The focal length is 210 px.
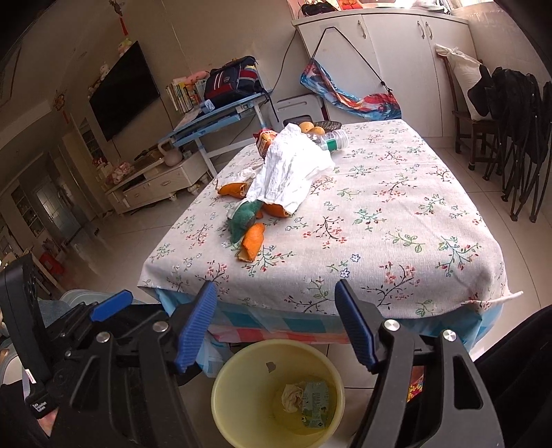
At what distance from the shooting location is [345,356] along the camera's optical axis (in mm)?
472

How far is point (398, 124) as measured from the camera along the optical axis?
42.7cm

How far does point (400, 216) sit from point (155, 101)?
2.238m

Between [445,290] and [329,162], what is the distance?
0.248 metres

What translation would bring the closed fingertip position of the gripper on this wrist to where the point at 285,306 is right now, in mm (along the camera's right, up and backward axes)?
(9, -45, -92)

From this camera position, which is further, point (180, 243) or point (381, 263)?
point (180, 243)

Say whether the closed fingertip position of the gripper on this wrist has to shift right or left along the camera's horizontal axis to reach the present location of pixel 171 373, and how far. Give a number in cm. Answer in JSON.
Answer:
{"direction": "left", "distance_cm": 3.6}

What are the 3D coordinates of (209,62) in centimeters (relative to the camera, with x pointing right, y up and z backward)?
(-52.8, 134.1, -122.9)

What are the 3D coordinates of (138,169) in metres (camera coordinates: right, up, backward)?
(-1.418, 0.644, -1.789)

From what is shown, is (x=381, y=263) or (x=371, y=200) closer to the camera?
(x=381, y=263)

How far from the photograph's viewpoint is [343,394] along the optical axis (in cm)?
21.9

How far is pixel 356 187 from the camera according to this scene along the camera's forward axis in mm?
282

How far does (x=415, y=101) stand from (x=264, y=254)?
1.390 m

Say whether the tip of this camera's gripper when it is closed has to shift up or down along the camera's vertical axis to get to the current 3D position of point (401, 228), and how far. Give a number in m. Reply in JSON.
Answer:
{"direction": "up", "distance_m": 0.039}

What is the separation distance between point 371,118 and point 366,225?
3.794 ft

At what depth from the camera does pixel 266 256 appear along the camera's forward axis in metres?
0.234

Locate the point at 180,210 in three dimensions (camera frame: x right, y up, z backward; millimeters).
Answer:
(-777, 175, -1610)

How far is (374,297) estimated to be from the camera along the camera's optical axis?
0.179m

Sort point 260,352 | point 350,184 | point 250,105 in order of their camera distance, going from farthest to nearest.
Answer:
point 250,105
point 260,352
point 350,184

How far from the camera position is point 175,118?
1.633 metres

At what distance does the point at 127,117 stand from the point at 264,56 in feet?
5.314

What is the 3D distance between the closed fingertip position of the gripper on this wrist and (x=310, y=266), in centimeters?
7.9

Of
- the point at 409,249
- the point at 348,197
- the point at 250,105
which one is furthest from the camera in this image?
the point at 250,105

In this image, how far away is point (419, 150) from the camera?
0.987 ft

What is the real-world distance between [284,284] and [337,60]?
1310 millimetres

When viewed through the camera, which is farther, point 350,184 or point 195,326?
point 350,184

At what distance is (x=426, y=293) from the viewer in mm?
157
